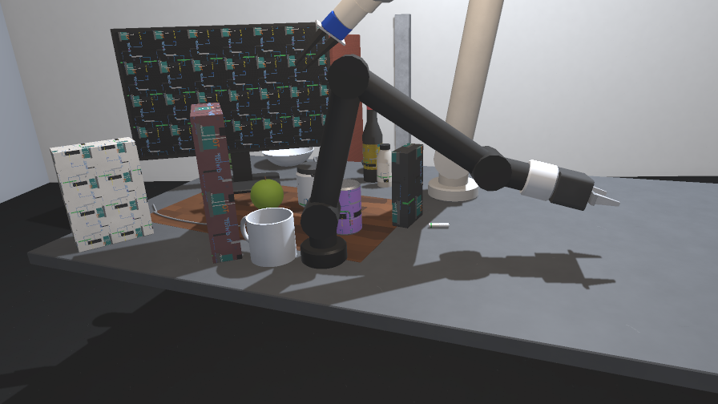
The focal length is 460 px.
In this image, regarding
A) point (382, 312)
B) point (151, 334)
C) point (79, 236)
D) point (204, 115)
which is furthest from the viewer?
point (151, 334)

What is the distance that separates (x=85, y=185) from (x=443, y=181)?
0.833 meters

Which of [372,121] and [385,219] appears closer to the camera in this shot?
[385,219]

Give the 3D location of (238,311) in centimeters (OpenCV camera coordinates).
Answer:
(-49.9, 45.3, 191.2)

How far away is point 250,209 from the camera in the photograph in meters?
1.199

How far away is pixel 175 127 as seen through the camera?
4.290 ft

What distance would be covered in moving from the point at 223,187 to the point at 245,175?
53.8cm

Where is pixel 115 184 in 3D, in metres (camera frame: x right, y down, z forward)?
(-0.525, -0.037, 0.996)

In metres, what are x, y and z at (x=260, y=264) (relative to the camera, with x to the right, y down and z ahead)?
(-0.190, 0.120, 0.895)

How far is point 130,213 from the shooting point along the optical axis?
40.49 inches

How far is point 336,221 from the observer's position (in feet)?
2.780

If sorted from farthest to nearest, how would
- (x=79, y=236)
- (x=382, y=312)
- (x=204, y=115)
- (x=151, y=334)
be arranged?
1. (x=151, y=334)
2. (x=79, y=236)
3. (x=204, y=115)
4. (x=382, y=312)

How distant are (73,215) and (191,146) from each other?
43.1 cm

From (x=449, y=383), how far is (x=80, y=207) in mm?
1160

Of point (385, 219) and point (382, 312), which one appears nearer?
point (382, 312)

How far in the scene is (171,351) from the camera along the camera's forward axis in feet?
5.510

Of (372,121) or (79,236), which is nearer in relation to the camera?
(79,236)

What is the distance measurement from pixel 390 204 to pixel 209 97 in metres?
0.596

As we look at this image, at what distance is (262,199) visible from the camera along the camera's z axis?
3.761 feet

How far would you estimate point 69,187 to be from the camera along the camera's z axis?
945 millimetres

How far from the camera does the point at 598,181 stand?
1.314m

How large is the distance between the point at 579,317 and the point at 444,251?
11.49 inches

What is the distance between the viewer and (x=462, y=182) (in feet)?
3.957
